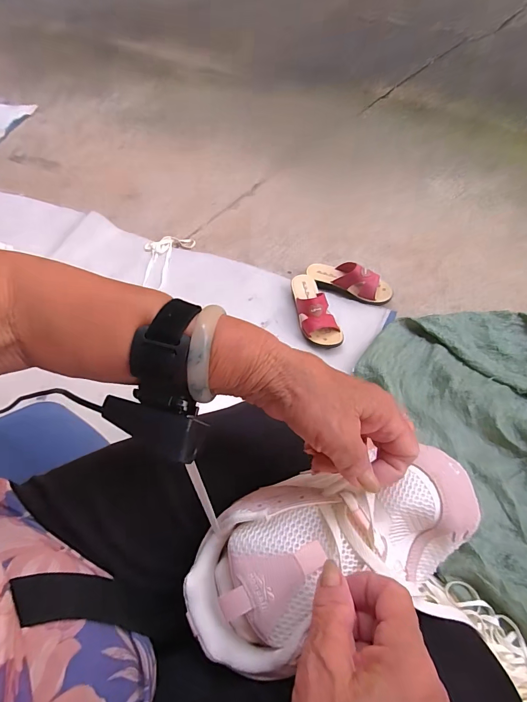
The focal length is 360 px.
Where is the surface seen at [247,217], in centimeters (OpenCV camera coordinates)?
(-5.1, -43.9, 118.6)

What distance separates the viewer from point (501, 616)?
55.6cm

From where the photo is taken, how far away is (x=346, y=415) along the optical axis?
0.210 m

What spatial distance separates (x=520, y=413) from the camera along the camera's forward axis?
2.482 ft

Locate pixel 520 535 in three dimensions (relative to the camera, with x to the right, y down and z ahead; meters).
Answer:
(0.445, 0.320, 0.627)

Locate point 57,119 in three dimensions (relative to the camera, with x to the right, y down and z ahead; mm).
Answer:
(-967, -1086, 1697)

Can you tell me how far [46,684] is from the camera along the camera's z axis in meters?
0.203

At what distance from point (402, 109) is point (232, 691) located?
6.321 ft

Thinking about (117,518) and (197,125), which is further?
(197,125)

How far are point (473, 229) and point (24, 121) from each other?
2.005 metres

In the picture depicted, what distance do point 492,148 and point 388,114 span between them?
0.478 meters

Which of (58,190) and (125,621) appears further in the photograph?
(58,190)

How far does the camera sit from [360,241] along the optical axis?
3.564 feet

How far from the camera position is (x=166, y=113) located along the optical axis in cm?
170.9

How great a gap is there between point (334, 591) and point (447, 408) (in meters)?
0.662

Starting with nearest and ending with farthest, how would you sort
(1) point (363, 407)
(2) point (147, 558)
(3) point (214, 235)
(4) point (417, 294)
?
(1) point (363, 407) < (2) point (147, 558) < (4) point (417, 294) < (3) point (214, 235)

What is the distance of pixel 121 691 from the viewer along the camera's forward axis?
23.0 cm

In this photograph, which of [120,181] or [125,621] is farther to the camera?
[120,181]

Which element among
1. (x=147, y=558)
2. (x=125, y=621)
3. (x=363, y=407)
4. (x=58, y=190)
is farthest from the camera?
(x=58, y=190)

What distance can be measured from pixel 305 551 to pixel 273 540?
2.3 centimetres

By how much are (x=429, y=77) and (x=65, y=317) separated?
214.1 centimetres

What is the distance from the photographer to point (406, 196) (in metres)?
1.195

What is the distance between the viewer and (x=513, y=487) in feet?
2.190
